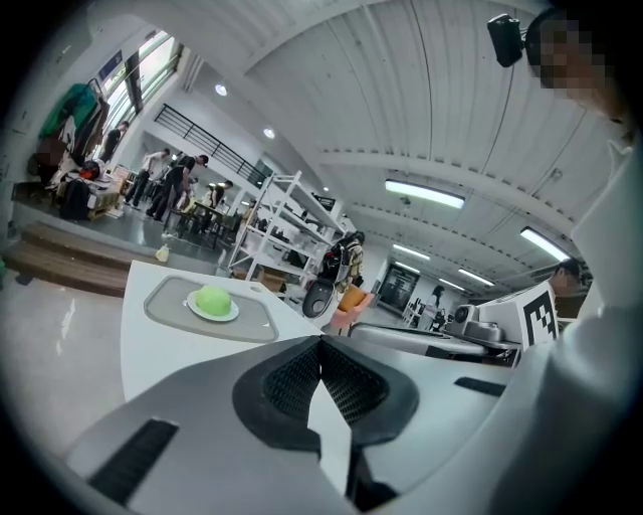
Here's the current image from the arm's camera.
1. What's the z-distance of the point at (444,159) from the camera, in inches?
roughly 56.1 inches
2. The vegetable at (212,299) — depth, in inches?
roughly 13.6 inches
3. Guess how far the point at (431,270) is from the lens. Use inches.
roughly 195.1 inches
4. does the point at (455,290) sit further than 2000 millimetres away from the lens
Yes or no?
yes
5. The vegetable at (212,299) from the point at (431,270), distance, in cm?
roughly 644.0 centimetres
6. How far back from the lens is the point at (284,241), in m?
roughly 2.153 metres
